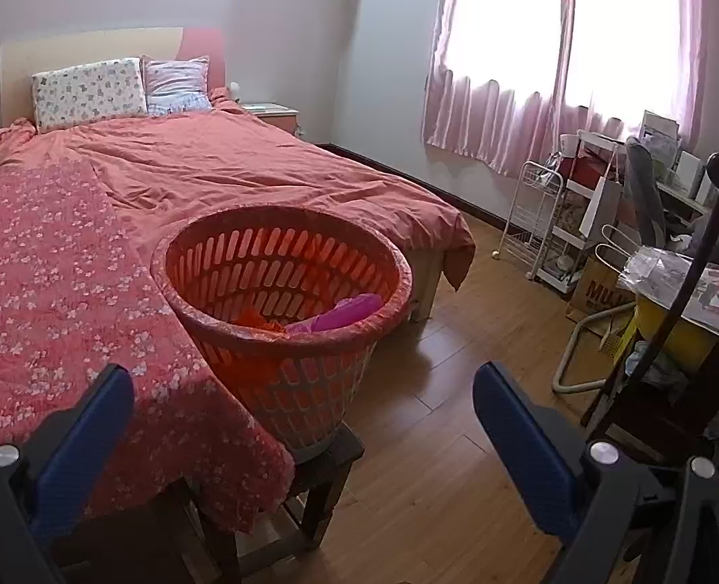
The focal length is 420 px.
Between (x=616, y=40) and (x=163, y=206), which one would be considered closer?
(x=163, y=206)

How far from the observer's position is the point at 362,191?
1308mm

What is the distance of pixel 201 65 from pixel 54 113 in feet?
3.26

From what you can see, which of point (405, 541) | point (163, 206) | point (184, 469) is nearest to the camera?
point (184, 469)

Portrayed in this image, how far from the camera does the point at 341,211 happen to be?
3.696ft

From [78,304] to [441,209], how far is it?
1.20 m

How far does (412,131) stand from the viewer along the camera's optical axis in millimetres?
2783

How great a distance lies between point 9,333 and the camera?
9.14 inches

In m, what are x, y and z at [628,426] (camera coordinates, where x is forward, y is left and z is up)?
(0.773, -0.628, -0.318)

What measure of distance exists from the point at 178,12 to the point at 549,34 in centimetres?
226.8

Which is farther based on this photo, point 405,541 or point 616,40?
point 616,40

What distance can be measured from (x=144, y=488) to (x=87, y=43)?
2.50 meters

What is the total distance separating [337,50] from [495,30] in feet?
4.67

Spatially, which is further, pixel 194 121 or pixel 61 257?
pixel 194 121

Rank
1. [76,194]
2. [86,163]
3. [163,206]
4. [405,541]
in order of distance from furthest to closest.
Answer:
[163,206] → [405,541] → [86,163] → [76,194]

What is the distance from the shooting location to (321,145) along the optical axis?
3337 mm

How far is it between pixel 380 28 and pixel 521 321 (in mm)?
2351

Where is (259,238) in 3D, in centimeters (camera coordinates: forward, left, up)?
(54.0, 13.4, 7.1)

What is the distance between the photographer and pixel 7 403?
0.18 meters

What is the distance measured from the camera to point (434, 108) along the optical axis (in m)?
2.54

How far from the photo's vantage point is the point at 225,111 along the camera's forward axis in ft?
7.11

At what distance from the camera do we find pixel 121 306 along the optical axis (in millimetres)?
293

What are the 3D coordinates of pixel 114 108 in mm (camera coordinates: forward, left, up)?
(1817, 1325, 1000)
